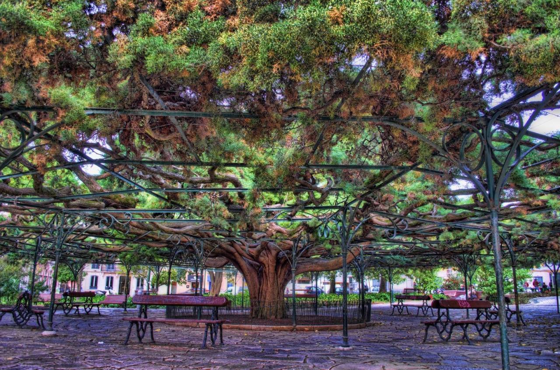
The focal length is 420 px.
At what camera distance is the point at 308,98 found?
13.6 feet

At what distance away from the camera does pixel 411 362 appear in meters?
5.94

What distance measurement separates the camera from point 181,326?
38.8 ft

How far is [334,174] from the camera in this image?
7023 millimetres

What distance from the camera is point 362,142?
232 inches

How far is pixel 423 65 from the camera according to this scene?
3545 millimetres

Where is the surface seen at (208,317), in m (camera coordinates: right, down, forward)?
(-2.26, 4.22, 13.40)

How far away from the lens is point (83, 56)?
11.8 ft

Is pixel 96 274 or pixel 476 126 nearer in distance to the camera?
pixel 476 126

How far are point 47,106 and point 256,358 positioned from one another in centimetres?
433

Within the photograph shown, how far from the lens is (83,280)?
44.7 m

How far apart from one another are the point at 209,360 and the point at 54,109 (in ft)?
12.6

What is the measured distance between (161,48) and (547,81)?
9.50ft

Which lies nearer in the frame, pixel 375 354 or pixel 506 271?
pixel 375 354

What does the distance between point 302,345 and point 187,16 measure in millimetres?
6300

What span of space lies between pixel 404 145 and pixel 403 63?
2.19 m

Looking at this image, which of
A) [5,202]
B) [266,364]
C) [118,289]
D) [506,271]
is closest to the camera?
[266,364]

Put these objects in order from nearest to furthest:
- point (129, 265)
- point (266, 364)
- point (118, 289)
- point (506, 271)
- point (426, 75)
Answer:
point (426, 75), point (266, 364), point (129, 265), point (506, 271), point (118, 289)

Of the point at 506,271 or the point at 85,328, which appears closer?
the point at 85,328

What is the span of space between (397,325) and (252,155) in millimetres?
9516

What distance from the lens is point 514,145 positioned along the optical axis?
3949 millimetres

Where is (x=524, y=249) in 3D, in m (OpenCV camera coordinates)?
(7.70, 2.03, 13.25)

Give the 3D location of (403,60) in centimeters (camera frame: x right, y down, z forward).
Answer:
(89, -90, 303)
